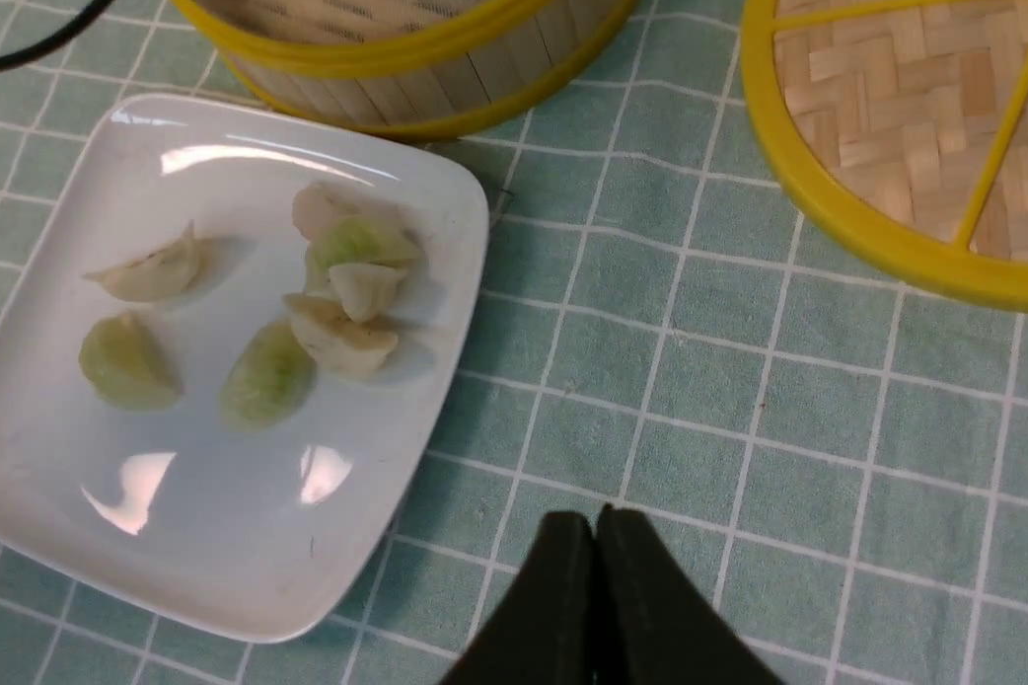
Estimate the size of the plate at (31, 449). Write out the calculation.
Physical span ≈ 23.8 cm
Opposite edges: (106, 593), (337, 130)
Span in pixels = √((337 − 106)² + (593 − 130)²) = 517 px
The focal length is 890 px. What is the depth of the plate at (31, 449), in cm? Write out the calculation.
Distance = focal length × physical span / span in pixels = 890 × 23.8 / 517 = 41.0 cm
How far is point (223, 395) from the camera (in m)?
0.412
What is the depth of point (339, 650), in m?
0.386
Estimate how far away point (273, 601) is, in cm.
38.6
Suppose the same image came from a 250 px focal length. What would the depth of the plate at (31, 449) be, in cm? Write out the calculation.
Distance = focal length × physical span / span in pixels = 250 × 23.8 / 517 = 11.5 cm
